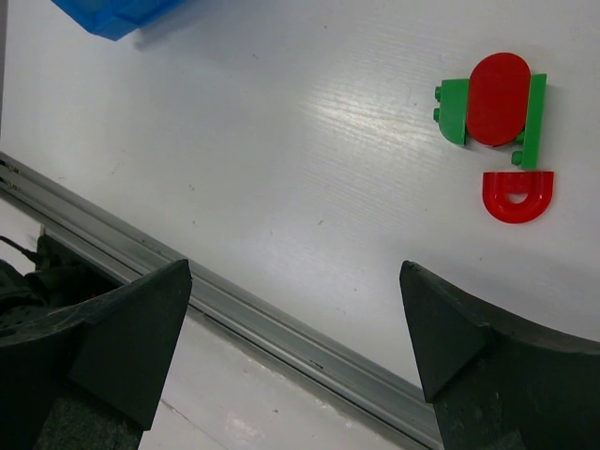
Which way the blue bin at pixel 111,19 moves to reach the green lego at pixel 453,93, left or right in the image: right.
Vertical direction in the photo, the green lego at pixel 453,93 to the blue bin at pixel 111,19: up.
